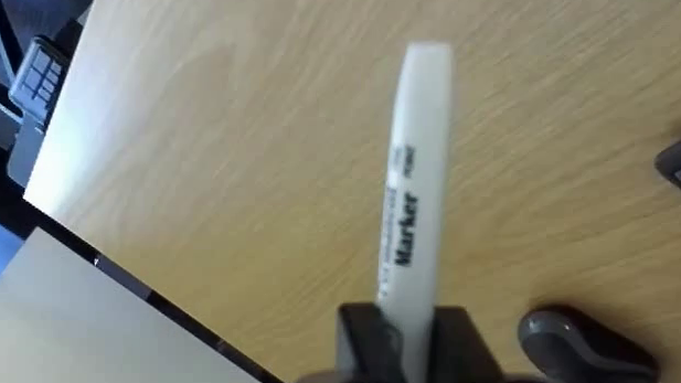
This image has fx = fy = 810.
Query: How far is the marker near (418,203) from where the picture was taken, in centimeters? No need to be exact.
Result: 16cm
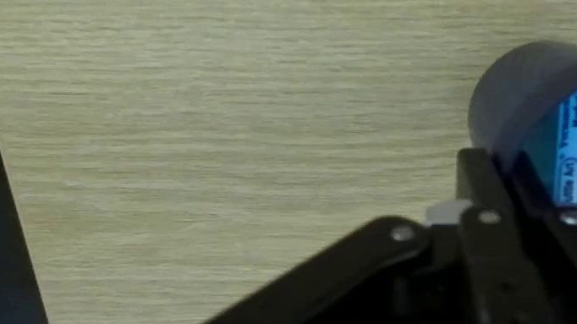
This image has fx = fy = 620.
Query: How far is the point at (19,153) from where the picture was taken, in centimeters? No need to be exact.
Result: 30cm
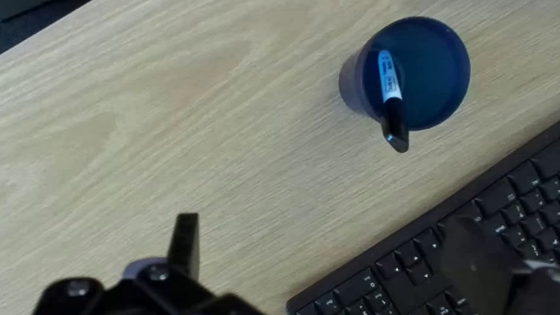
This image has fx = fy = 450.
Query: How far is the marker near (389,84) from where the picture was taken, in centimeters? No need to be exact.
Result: 32cm
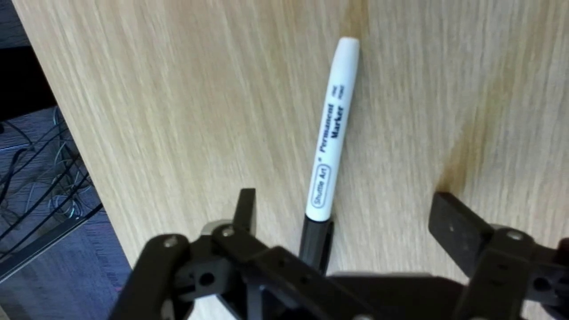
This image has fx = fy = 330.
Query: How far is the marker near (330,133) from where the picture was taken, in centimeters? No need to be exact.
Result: 15cm
